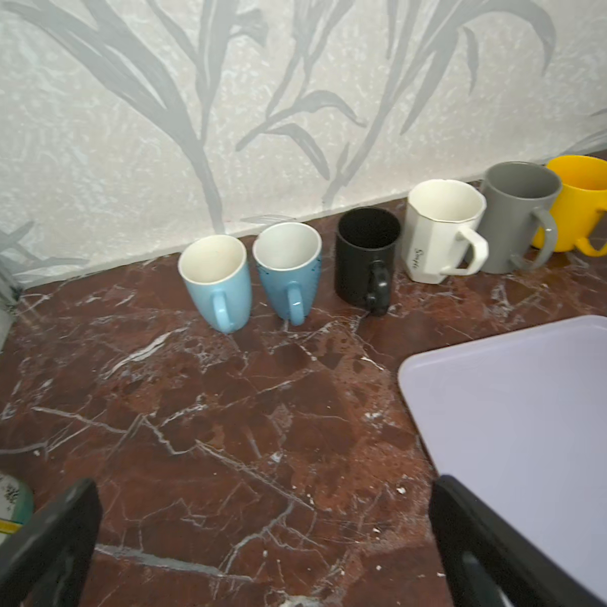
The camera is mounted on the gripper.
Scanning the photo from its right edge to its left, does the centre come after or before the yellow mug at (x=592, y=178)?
after
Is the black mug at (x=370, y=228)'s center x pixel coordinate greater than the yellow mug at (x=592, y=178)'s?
no
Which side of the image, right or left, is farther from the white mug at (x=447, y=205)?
left
